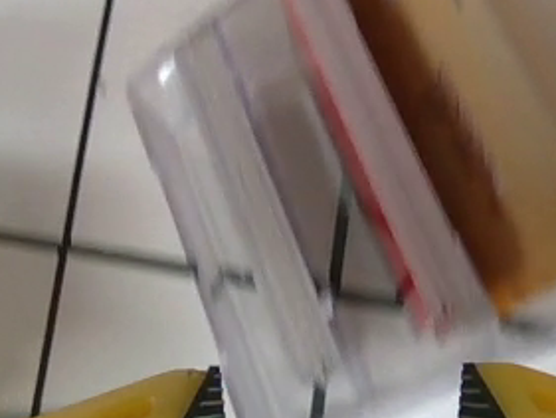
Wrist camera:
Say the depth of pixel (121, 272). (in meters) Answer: 0.261 meters
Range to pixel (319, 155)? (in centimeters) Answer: 23.2 centimeters
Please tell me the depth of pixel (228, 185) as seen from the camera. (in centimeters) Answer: 18.1 centimeters
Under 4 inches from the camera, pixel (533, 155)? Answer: No
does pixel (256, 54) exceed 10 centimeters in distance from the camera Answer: Yes
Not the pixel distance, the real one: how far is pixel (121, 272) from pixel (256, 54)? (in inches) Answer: 3.3 inches
